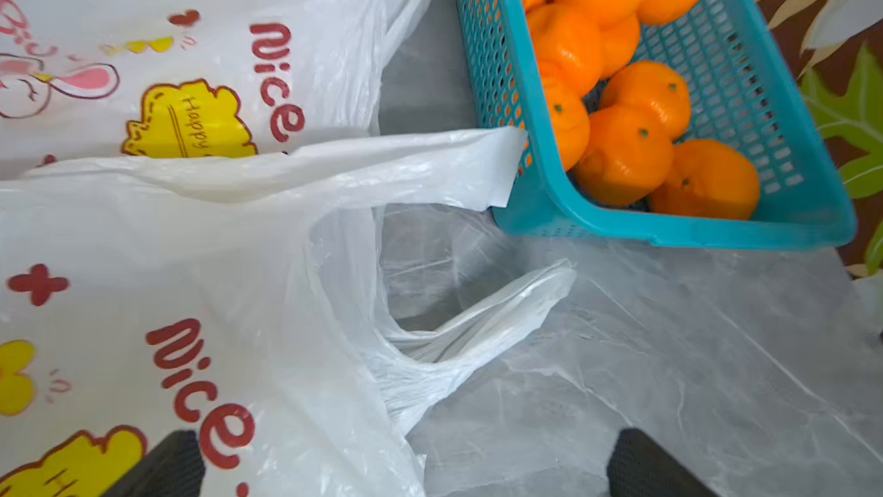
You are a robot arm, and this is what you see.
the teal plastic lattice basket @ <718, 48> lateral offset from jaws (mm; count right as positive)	+278
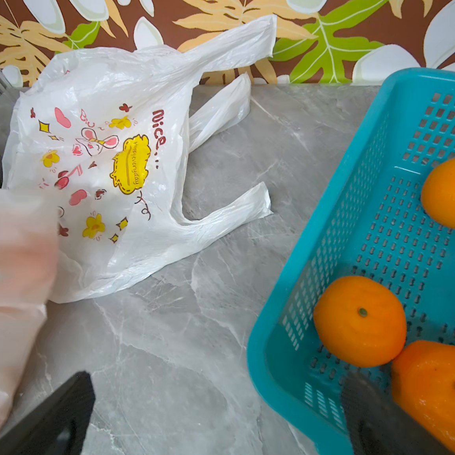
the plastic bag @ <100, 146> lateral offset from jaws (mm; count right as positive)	-194
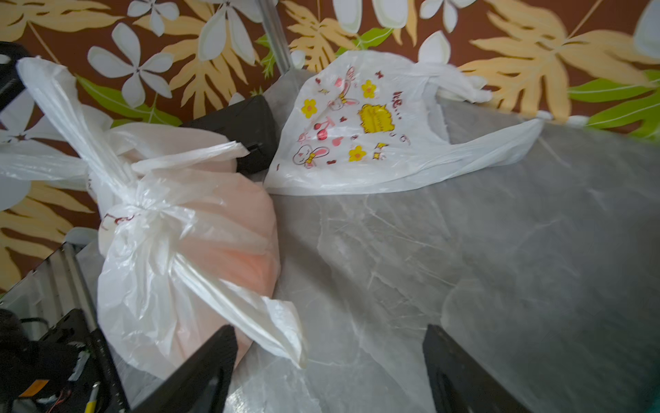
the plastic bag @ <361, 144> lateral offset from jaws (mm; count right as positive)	+61
